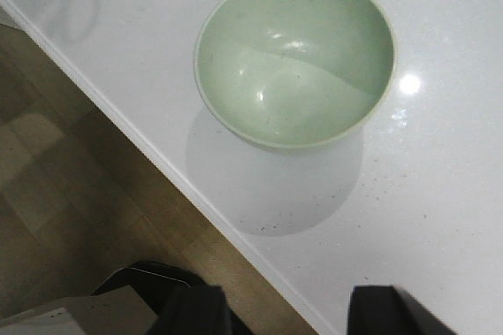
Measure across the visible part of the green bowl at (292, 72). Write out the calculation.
True size: about 12.7 cm
Edge pixels: (194, 73), (391, 73)
Apparent size = 391 - 194 = 197 px
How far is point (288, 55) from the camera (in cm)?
33.3
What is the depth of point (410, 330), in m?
0.091
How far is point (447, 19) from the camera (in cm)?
36.0
